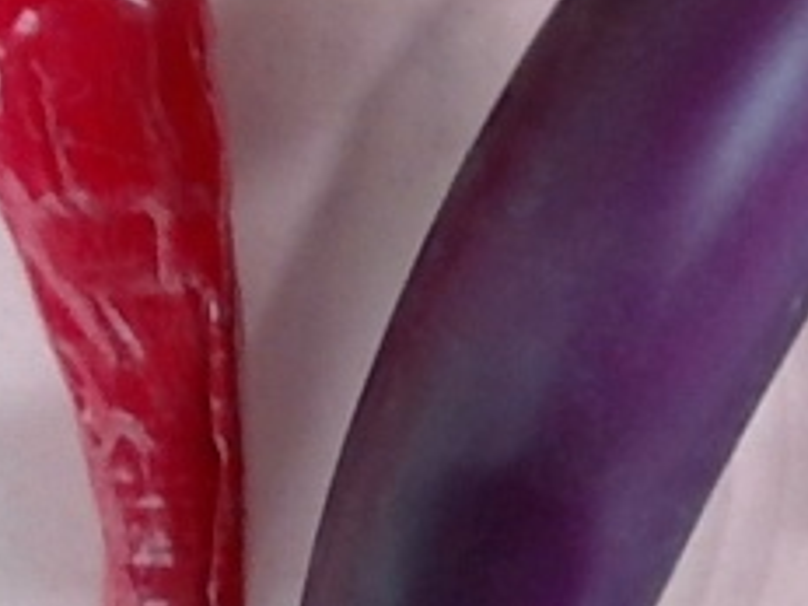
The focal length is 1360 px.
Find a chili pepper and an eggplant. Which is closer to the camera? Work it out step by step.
Chili pepper: pixel (68, 19), depth ≈ 14.6 cm
Eggplant: pixel (697, 131), depth ≈ 12.4 cm
Comparison: 12.4 < 14.6
Closer to the camera: eggplant
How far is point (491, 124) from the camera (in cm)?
13.8
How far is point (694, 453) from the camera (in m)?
0.138
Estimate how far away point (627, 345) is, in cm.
12.8
